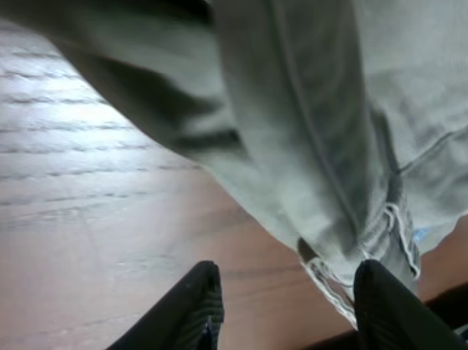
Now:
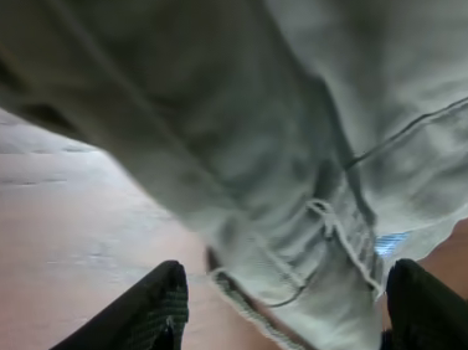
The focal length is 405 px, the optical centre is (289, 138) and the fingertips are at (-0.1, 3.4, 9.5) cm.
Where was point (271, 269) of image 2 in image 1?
[358, 257]
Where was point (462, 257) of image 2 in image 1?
[454, 248]
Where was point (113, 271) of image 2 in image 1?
[172, 270]
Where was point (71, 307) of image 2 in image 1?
[130, 304]
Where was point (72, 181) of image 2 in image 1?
[152, 193]
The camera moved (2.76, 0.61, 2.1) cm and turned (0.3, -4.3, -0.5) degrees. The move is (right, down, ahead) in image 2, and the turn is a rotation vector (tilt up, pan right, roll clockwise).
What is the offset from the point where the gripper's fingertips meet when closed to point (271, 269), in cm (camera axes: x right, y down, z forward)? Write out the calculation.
Match in image 1: (358, 257)
Lens distortion: small
With the camera's turn undone = (358, 257) rotated by (-0.3, 4.3, 0.5) degrees = (389, 262)
Shift in x = 389 - 271 = 118 px
Pixels from centre = 389 - 289 = 100 px
Depth = (focal length * move right - pixels from centre * move ahead) / shift = (405 * 2.76 - 100 * 2.1) / 118 = (1117.8 - 210) / 118 = 907.8 / 118 = 7.7 cm
Right of the camera = (x - centre x) * depth / focal length = (271 - 289) * 7.7 / 405 = -0.3 cm
Down from the camera = (y - centre y) * depth / focal length = (269 - 138) * 7.7 / 405 = 2.5 cm
Offset = (right, down, depth) - fingertips = (-0.3, 2.5, 7.7) - (-0.1, 3.4, 9.5) = (-0.2, -0.9, -1.8) cm
Between the fingers? maybe
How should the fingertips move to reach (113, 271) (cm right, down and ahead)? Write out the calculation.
Match in image 1: (172, 270)
Lens distortion: small
With the camera's turn undone = (172, 270) rotated by (-0.3, 4.3, 0.5) degrees = (203, 269)
Shift in x = 203 - 113 = 90 px
Pixels from centre = 203 - 289 = -86 px
Depth = (focal length * move right - pixels from centre * move ahead) / shift = (405 * 2.76 - (-86) * 2.1) / 90 = (1117.8 - (-180.6)) / 90 = 1298.4 / 90 = 14.4 cm
Right of the camera = (x - centre x) * depth / focal length = (113 - 289) * 14.4 / 405 = -6.3 cm
Down from the camera = (y - centre y) * depth / focal length = (271 - 138) * 14.4 / 405 = 4.7 cm
Offset = (right, down, depth) - fingertips = (-6.3, 4.7, 14.4) - (-0.1, 3.4, 9.5) = (-6.2, 1.3, 4.9) cm
Between the fingers? no
